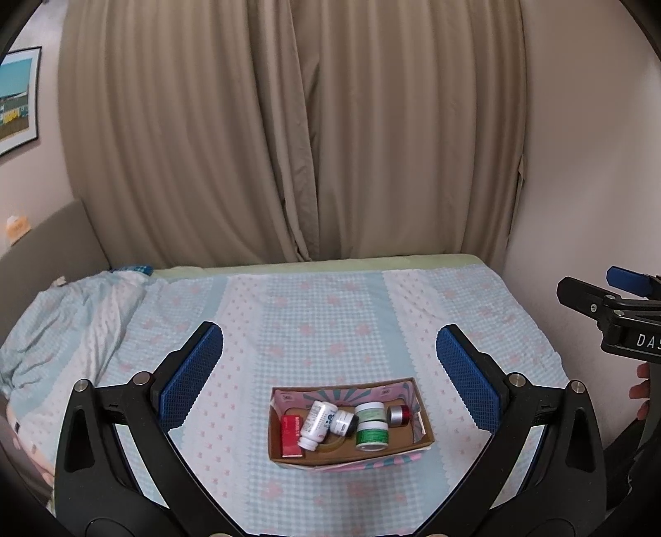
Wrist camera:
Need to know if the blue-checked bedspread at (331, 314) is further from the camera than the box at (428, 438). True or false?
true
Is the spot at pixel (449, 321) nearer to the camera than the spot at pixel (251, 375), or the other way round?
spot at pixel (251, 375)
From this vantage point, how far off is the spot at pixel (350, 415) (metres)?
0.429
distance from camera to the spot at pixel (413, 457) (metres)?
0.386
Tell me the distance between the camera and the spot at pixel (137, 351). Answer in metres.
0.612
